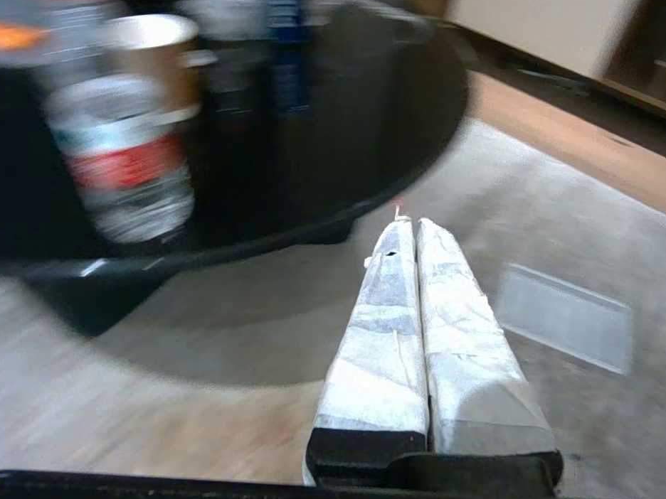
Along the optical axis, point (176, 284) is offset behind point (176, 387) by 6 inches.
The picture puts point (452, 196) at a depth of 46 inches.
Out of point (209, 343) and point (14, 25), closest to the camera is point (14, 25).
